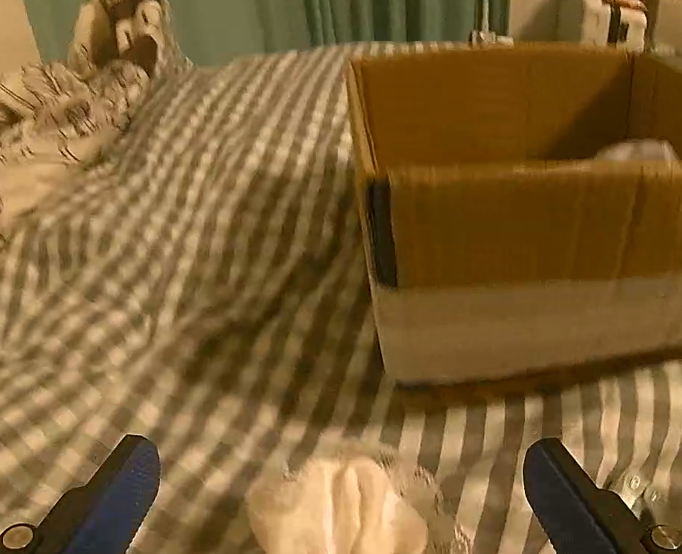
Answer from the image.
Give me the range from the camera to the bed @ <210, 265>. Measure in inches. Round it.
11 inches
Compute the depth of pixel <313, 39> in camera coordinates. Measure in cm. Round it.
198 centimetres
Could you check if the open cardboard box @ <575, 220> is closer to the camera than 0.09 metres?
nope
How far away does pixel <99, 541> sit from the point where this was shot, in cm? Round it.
7 centimetres
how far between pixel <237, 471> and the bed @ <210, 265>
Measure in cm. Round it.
15 centimetres
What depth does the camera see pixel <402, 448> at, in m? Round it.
0.19 metres
